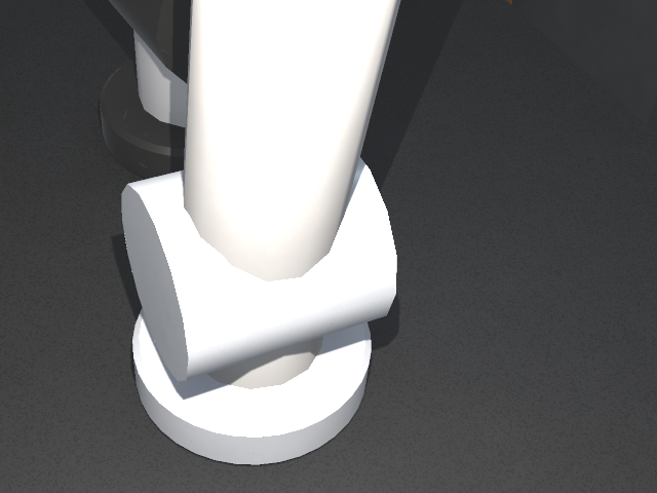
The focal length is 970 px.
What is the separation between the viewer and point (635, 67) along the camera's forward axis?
1325 mm

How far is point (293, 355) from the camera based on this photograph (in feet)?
1.76

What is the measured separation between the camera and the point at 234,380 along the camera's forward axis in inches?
21.37

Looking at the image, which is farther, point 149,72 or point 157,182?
point 149,72

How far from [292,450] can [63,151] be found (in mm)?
318

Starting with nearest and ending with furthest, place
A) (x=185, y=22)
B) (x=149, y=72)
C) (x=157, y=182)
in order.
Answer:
(x=157, y=182), (x=185, y=22), (x=149, y=72)

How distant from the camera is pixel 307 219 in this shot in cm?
44.4

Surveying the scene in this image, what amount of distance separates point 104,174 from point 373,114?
222mm

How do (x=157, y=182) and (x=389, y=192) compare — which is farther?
(x=389, y=192)

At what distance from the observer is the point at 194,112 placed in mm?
415

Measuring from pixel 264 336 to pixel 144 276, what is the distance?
0.08 m

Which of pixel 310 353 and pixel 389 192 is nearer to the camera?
pixel 310 353

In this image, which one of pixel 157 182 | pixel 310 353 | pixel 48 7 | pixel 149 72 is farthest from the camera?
pixel 48 7

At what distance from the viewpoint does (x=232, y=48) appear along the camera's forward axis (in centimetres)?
36.6

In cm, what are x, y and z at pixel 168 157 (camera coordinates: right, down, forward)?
(-11.3, -6.3, 69.1)

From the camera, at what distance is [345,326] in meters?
0.52

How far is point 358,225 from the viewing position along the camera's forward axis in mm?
494

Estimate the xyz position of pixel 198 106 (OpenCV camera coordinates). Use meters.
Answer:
(-0.054, -0.059, 0.408)

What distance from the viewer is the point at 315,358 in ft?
1.85

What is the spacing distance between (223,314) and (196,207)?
5.4cm

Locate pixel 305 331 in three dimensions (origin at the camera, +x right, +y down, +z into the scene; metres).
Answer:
(-0.012, 0.044, 0.507)

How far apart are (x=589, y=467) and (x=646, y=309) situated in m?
0.14

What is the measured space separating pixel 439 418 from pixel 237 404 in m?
0.13
